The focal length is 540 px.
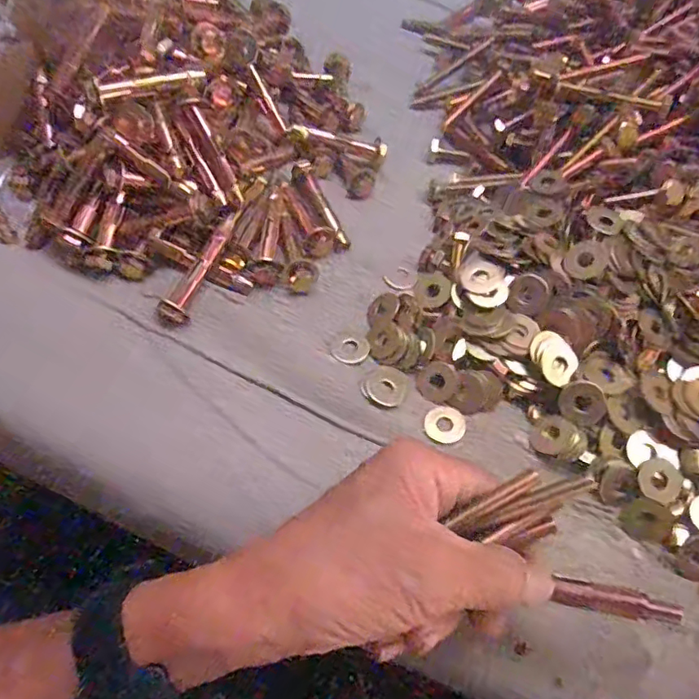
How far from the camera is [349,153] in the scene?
1.170 feet

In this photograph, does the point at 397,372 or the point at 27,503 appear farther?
the point at 397,372

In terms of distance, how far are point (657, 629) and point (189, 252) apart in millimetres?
292

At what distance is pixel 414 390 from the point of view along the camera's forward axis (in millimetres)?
287

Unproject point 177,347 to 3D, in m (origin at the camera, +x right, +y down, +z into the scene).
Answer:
(-0.090, -0.001, 0.286)

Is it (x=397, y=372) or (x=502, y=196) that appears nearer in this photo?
(x=397, y=372)

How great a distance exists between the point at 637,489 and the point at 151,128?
313 mm

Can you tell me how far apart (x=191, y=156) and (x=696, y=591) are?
13.20 inches

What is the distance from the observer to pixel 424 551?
7.34 inches

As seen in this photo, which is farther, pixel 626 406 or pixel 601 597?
pixel 626 406

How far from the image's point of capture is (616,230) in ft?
0.961

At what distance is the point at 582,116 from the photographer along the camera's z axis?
33.1cm

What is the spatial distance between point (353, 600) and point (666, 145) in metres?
0.309

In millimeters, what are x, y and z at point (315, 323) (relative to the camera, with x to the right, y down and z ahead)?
(-19, -14, 303)

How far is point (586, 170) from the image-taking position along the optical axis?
12.65 inches

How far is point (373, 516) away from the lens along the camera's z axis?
0.194 meters

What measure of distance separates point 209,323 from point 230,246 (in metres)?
0.047

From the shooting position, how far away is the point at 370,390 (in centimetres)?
28.3

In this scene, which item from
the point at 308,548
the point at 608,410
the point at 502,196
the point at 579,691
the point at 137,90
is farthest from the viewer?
the point at 502,196

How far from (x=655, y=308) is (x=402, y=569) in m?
0.193

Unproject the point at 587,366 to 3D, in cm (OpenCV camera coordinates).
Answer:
(11.9, 0.8, 27.1)

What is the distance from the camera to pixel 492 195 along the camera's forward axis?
331 mm

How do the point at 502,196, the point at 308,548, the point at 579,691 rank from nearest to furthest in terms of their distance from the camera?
the point at 308,548 < the point at 579,691 < the point at 502,196
